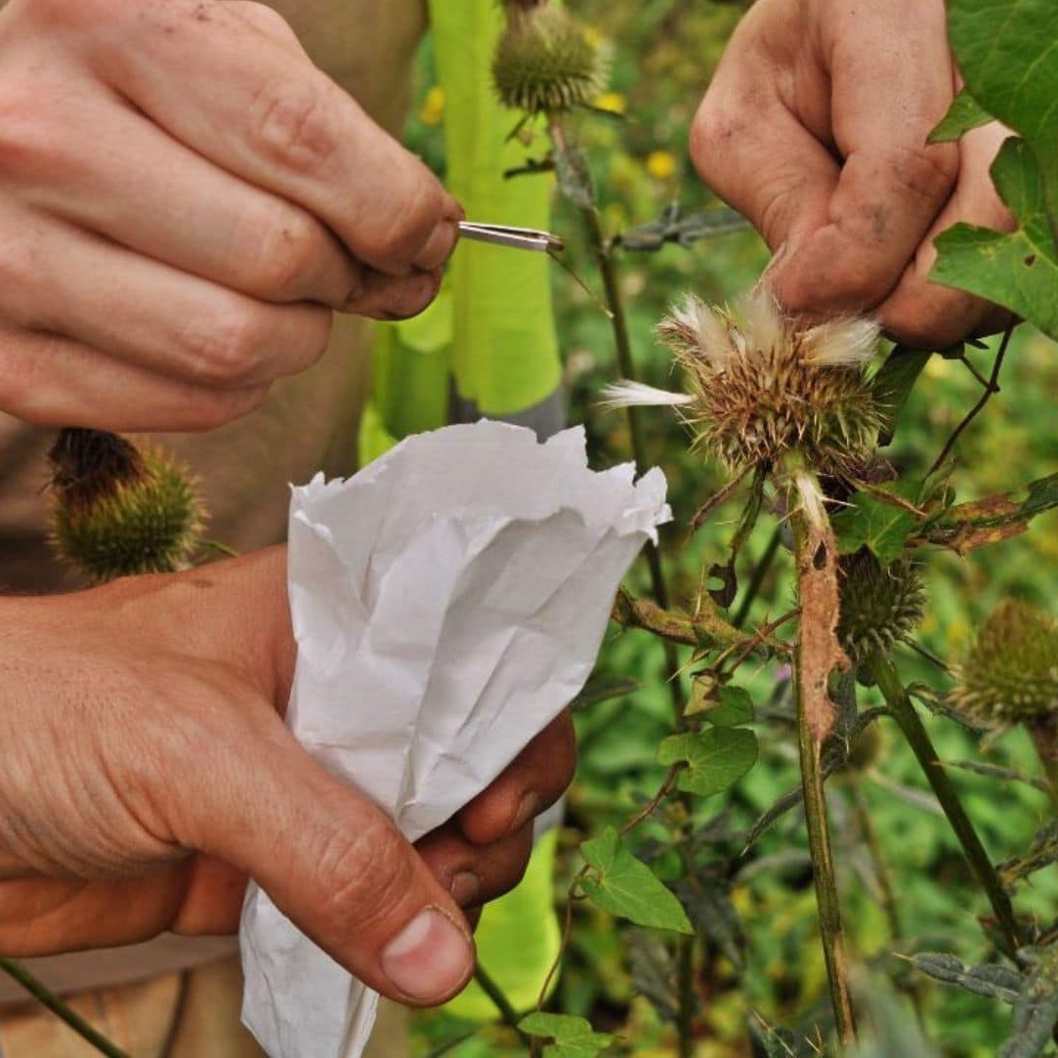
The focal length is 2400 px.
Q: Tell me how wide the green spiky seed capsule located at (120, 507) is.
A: 3.3 centimeters
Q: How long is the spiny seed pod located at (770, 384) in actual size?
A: 4.9 centimeters
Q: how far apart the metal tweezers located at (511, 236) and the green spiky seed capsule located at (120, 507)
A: 12.4 centimeters
